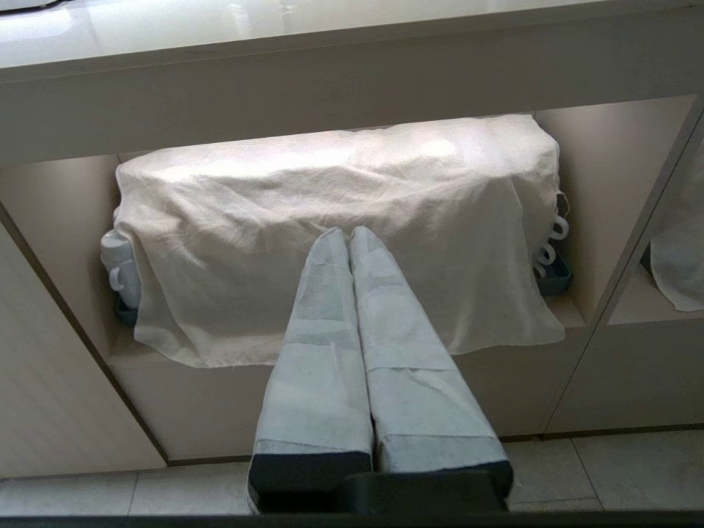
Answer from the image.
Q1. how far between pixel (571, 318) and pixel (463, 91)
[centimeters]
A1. 47.5cm

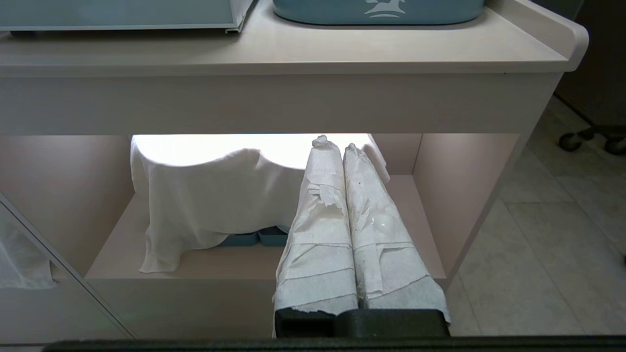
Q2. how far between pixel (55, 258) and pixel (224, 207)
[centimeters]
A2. 35.7cm

